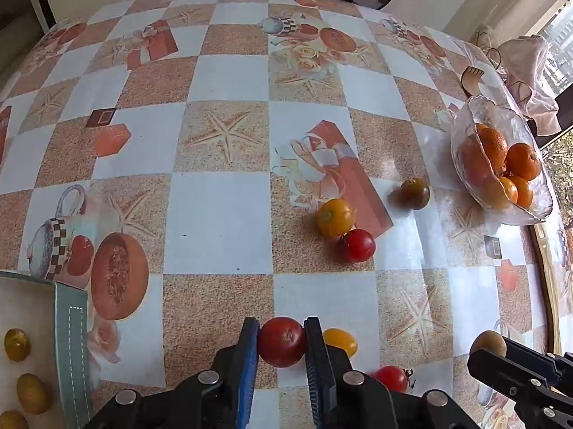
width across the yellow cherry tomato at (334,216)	0.023 m
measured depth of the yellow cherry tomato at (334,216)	0.152 m
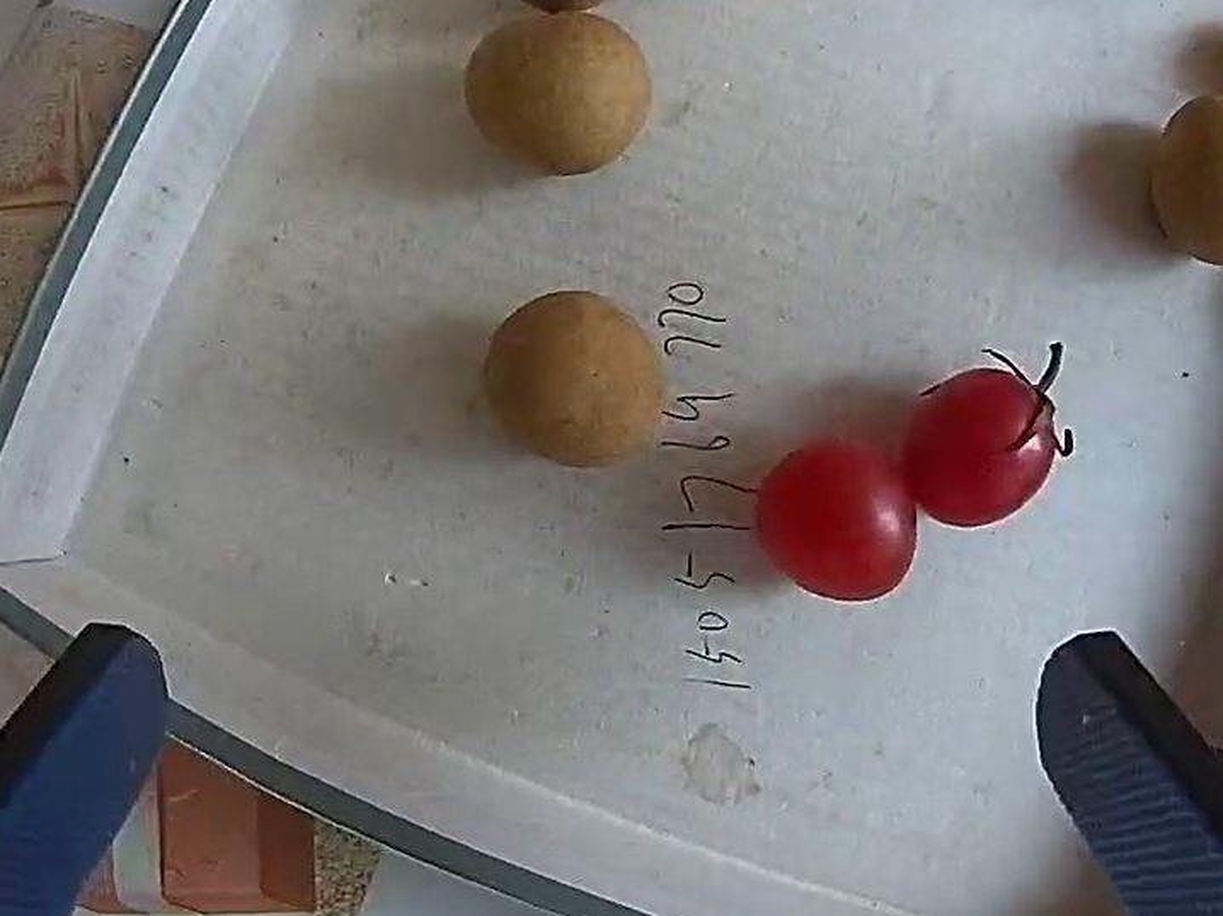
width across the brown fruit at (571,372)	0.026 m
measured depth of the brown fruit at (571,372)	0.144 m
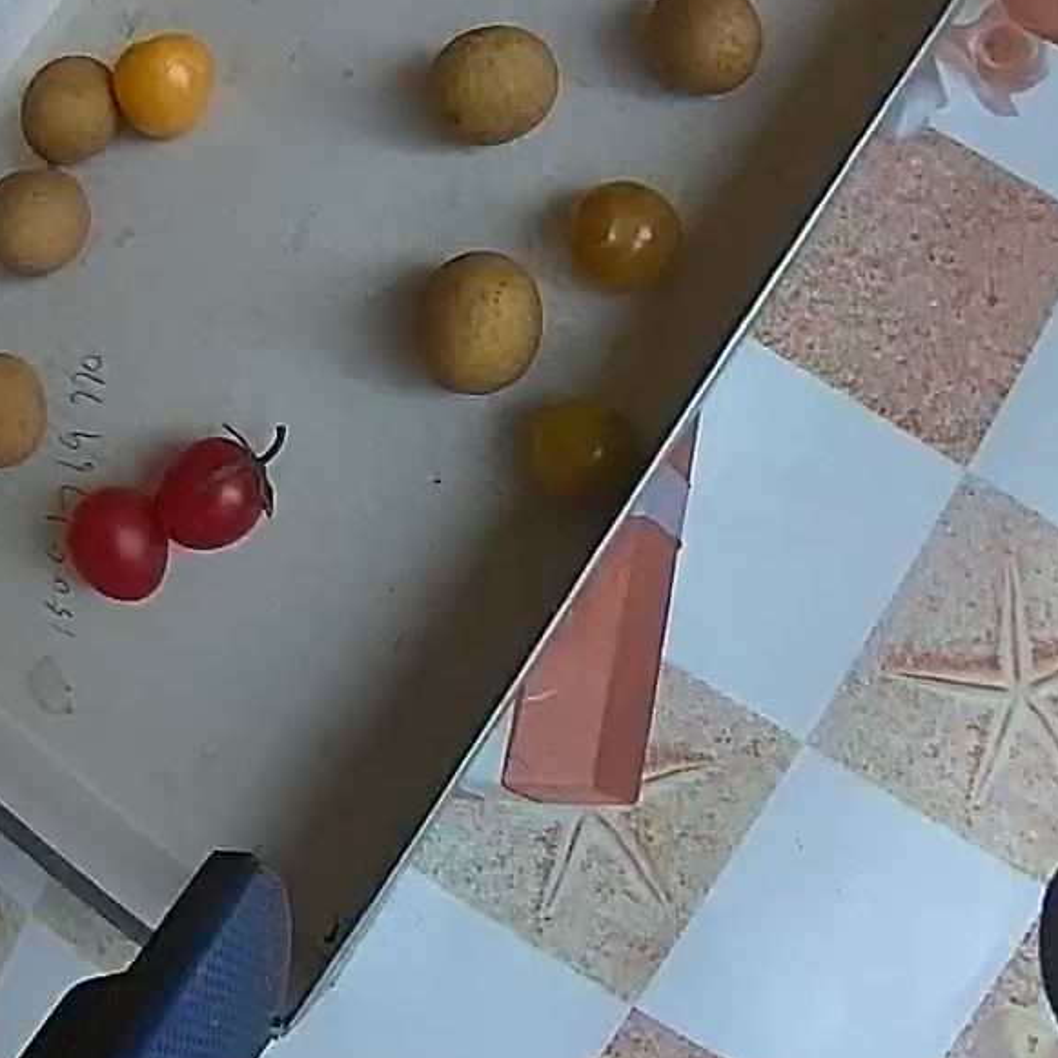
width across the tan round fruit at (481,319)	0.024 m
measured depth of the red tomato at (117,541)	0.211 m
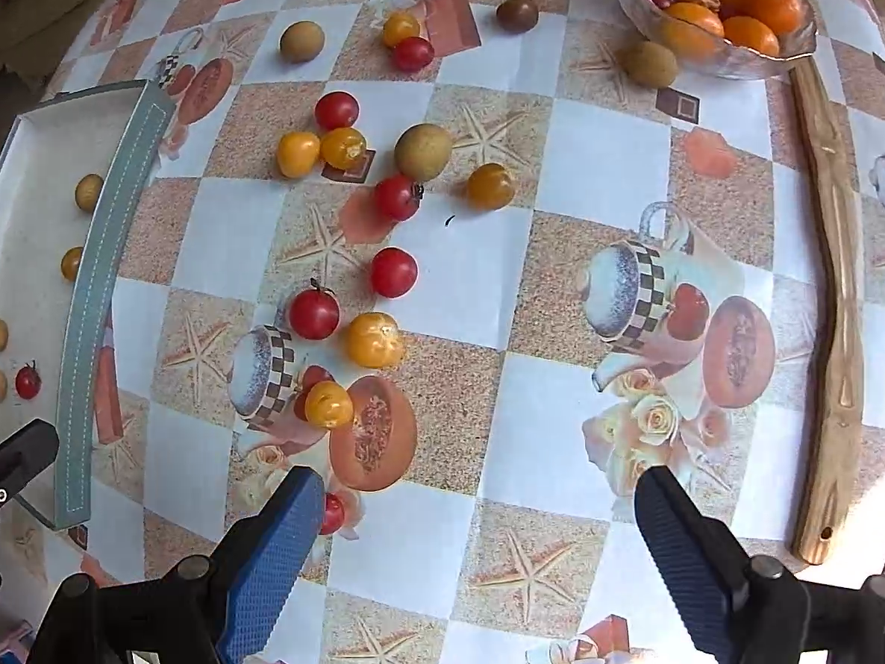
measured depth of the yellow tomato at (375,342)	0.186 m
